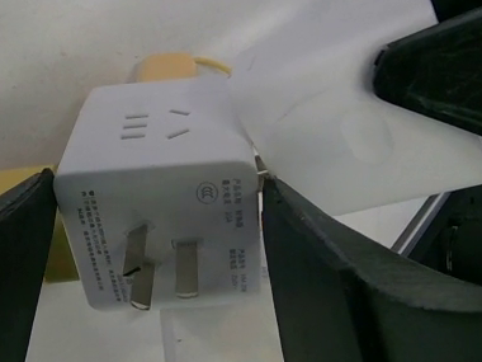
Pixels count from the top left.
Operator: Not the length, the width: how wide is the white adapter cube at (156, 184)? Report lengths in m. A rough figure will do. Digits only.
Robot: 0.06
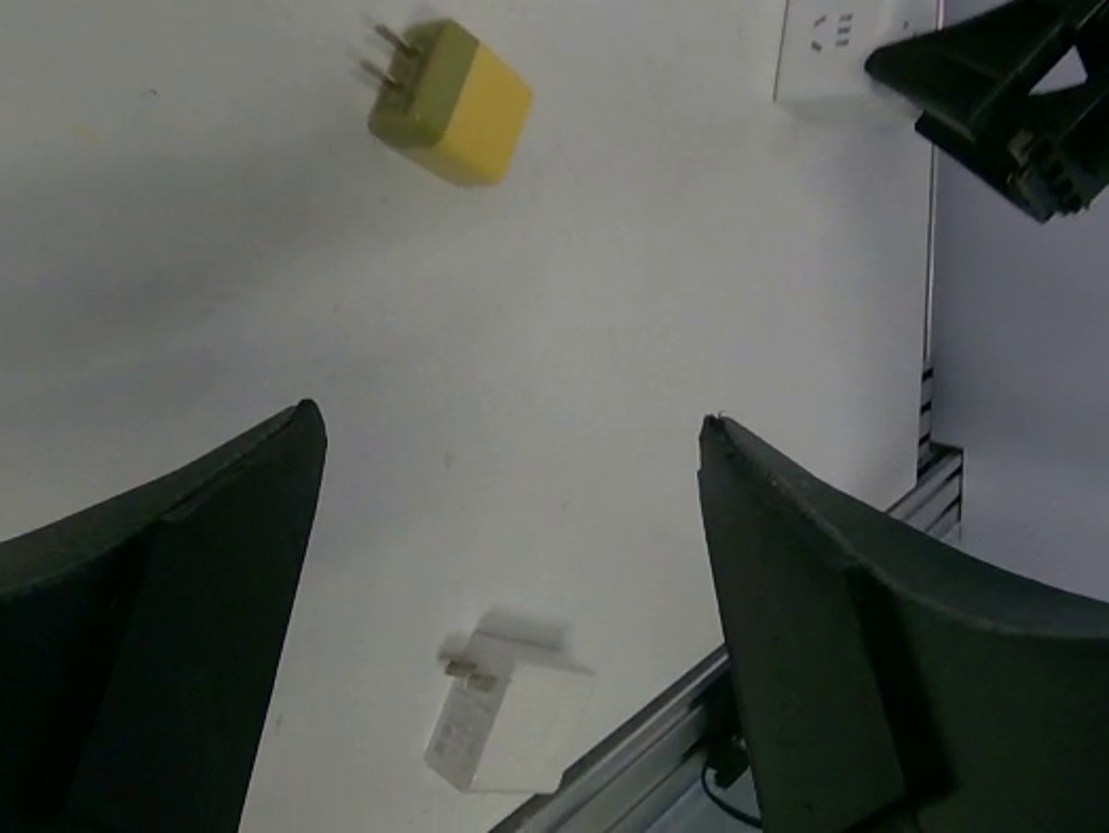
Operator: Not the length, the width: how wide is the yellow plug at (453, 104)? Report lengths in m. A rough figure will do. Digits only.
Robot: 0.05
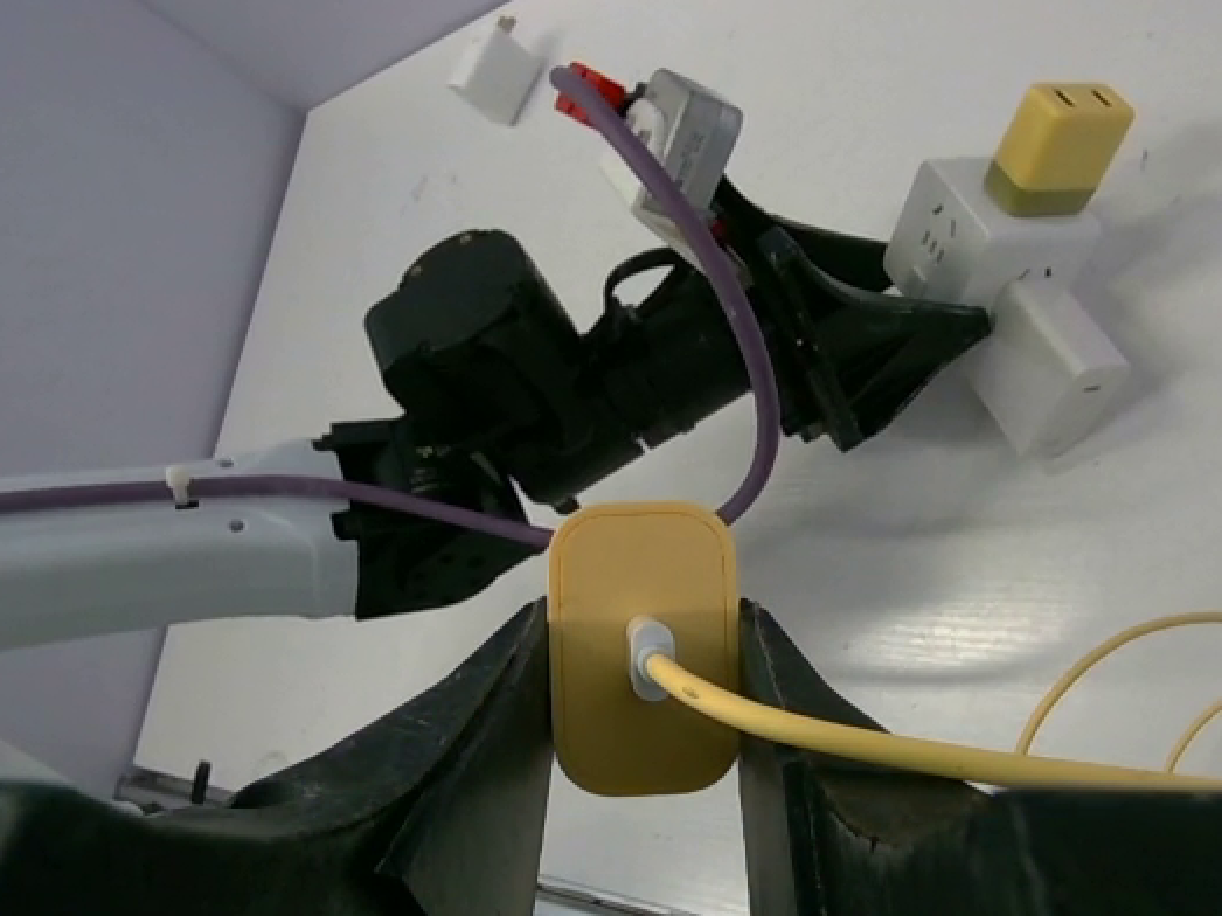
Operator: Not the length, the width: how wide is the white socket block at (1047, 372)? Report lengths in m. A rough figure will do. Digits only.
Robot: 0.06
